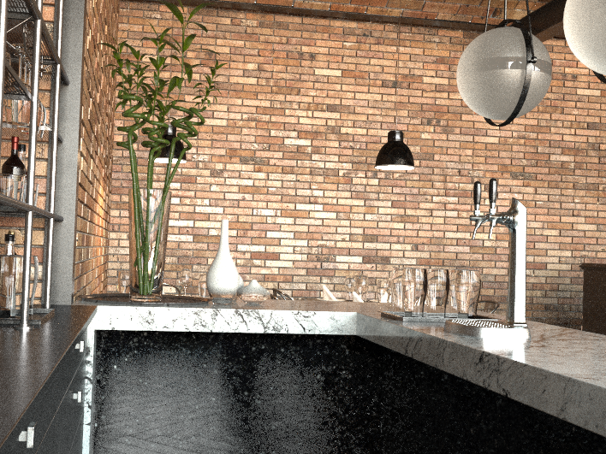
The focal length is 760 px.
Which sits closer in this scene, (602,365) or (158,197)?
(602,365)

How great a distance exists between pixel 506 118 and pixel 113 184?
5063mm

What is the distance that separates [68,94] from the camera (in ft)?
10.2

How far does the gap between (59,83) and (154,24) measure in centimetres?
483

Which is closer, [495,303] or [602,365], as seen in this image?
[602,365]

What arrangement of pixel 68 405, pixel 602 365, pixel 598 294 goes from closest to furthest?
pixel 602 365 → pixel 68 405 → pixel 598 294

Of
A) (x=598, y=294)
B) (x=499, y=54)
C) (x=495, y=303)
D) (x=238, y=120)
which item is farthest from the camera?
(x=238, y=120)

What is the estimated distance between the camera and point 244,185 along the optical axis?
7.48m

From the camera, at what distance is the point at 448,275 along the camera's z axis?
3.17 metres

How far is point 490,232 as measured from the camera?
8.46ft

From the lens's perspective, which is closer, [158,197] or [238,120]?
[158,197]

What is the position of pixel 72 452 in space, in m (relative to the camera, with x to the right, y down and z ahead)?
(-0.79, 0.78, 2.56)

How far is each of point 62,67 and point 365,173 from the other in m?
5.14

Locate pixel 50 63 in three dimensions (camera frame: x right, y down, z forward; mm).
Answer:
(-935, -605, 2761)

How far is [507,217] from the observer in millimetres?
2585

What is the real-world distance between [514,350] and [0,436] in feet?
5.20

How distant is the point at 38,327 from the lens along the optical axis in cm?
225

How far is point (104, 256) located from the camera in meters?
6.34

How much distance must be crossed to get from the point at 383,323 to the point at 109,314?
1133 mm

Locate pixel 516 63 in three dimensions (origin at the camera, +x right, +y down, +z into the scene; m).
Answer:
(0.74, -0.57, 2.70)

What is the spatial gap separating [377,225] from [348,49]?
182 centimetres

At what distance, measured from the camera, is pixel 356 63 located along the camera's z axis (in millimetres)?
7771

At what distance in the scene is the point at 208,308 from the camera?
10.6 feet
